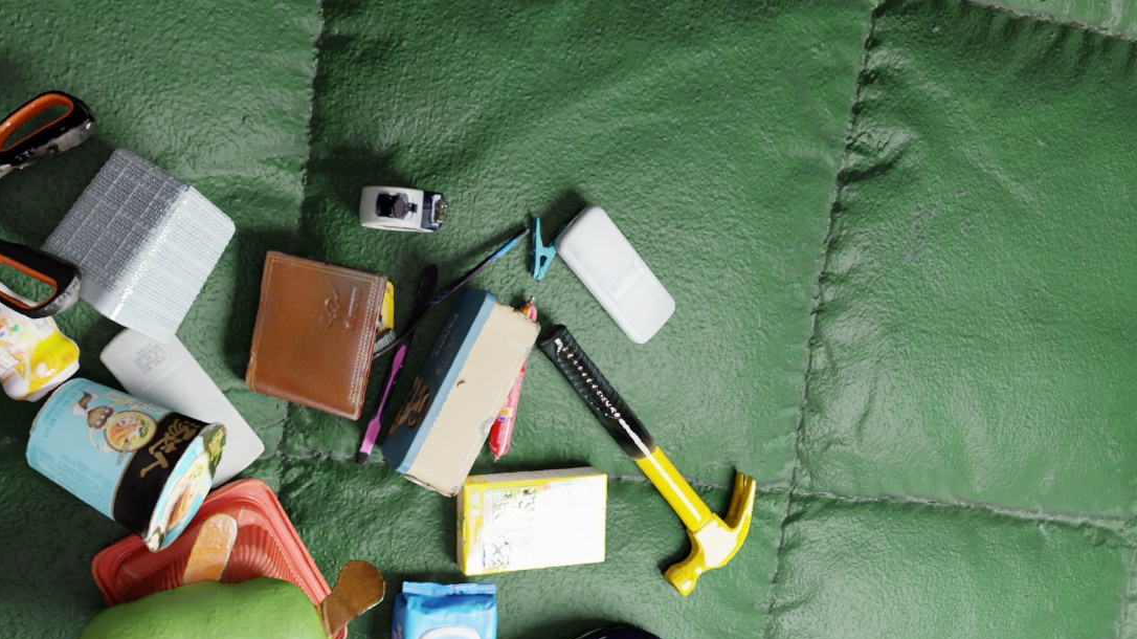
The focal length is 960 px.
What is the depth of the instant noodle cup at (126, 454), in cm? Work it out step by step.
Edge pixels: (29, 430), (209, 492)
True span ≈ 14.6 cm
Apparent span = sqrt((209 - 29)^2 + (492 - 430)^2) = 190 px
Distance from the camera = focal length * true span / apparent span = 960 * 14.6 / 190 = 73.8 cm
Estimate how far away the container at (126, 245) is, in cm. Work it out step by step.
Edge pixels: (69, 209), (202, 288)
True span ≈ 11.7 cm
Apparent span = sqrt((202 - 69)^2 + (288 - 209)^2) = 155 px
Distance from the camera = focal length * true span / apparent span = 960 * 11.7 / 155 = 72.5 cm
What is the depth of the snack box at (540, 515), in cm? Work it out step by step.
Edge pixels: (457, 527), (605, 515)
True span ≈ 13.9 cm
Apparent span = sqrt((605 - 457)^2 + (527 - 515)^2) = 148 px
Distance from the camera = focal length * true span / apparent span = 960 * 13.9 / 148 = 90.2 cm
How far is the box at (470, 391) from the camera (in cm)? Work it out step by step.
Edge pixels: (504, 304), (412, 483)
True span ≈ 17.2 cm
Apparent span = sqrt((504 - 412)^2 + (483 - 304)^2) = 201 px
Distance from the camera = focal length * true span / apparent span = 960 * 17.2 / 201 = 82.1 cm
